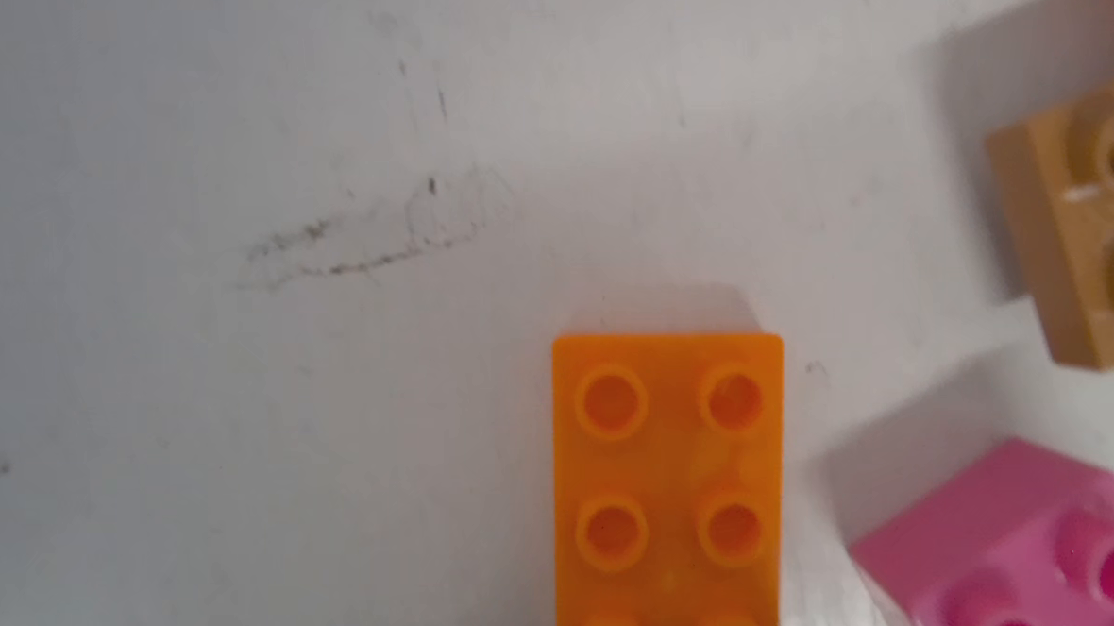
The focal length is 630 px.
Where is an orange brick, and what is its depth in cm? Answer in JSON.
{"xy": [668, 406], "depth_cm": 7.8}
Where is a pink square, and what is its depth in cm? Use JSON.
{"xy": [1040, 618], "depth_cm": 7.7}
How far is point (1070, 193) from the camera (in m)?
0.077
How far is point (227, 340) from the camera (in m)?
0.087
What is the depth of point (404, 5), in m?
0.085
